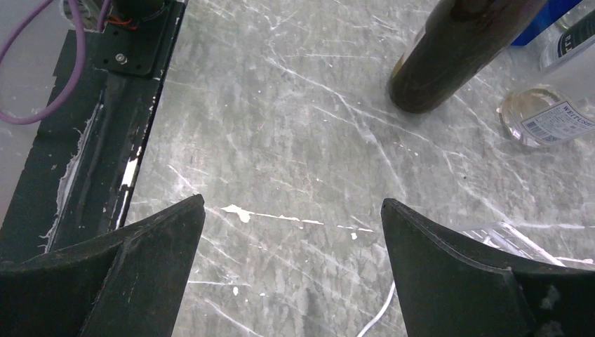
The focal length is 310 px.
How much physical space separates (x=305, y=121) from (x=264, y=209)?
0.385 ft

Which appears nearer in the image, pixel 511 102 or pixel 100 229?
pixel 100 229

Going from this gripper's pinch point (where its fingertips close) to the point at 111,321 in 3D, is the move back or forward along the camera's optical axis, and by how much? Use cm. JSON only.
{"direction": "back", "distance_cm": 6.8}

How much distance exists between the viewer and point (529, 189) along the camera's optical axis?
374 millimetres

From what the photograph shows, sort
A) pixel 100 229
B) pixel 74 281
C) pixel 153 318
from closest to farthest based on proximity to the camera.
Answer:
pixel 74 281, pixel 153 318, pixel 100 229

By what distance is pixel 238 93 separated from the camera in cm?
37.9

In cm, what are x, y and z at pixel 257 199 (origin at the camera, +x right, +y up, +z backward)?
(-5.2, -3.7, -34.9)

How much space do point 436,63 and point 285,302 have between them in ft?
0.947

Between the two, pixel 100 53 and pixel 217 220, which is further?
pixel 100 53

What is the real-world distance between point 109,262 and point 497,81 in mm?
476

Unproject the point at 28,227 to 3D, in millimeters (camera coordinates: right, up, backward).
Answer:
(-292, -65, -320)

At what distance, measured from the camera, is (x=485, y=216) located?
1.190ft

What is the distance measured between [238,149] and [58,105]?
0.216m

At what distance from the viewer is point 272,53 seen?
15.57 inches

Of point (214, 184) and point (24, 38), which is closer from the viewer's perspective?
point (214, 184)

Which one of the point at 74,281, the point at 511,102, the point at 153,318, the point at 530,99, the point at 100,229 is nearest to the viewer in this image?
the point at 74,281

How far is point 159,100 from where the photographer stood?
0.370 m

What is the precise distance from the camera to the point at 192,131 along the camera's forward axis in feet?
1.192

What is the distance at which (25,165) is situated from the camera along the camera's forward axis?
0.336 meters

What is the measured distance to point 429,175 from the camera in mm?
370

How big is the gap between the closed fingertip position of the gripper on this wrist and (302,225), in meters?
0.202

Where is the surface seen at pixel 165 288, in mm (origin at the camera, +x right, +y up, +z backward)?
(-50, -44, -110)

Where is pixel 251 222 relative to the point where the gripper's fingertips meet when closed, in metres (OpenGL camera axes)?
(-0.052, -0.044, -0.193)

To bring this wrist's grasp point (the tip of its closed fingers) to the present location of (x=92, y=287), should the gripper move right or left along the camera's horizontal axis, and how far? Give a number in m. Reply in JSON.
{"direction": "left", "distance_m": 0.045}

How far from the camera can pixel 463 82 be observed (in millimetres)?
316

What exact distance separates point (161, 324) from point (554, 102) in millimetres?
412

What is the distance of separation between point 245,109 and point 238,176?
0.084 m
